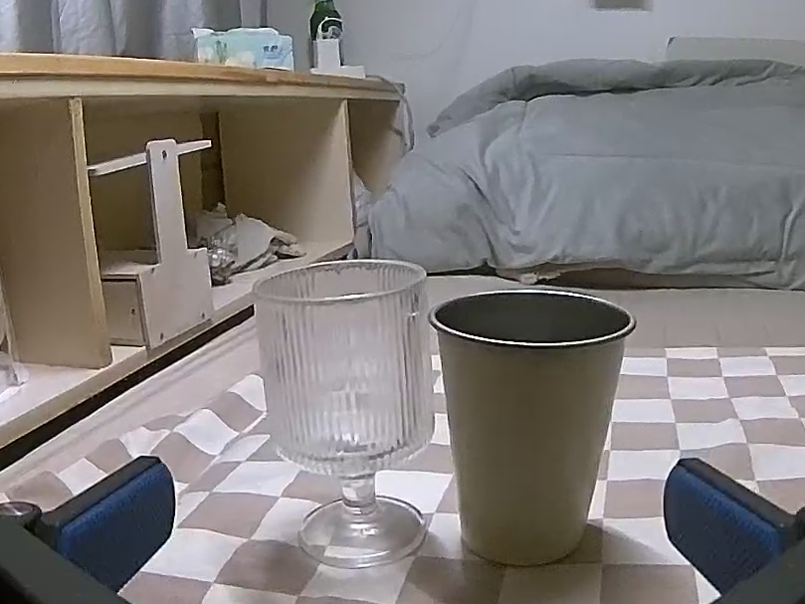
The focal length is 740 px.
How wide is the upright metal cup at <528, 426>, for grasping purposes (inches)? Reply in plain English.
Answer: The upright metal cup at <528, 426> measures 2.6 in across.
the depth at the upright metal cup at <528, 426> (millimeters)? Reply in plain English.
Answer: From the viewpoint of this photo, the upright metal cup at <528, 426> is 281 mm away.
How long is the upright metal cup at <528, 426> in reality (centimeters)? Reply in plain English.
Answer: The physical length of the upright metal cup at <528, 426> comes to roughly 12.1 cm.
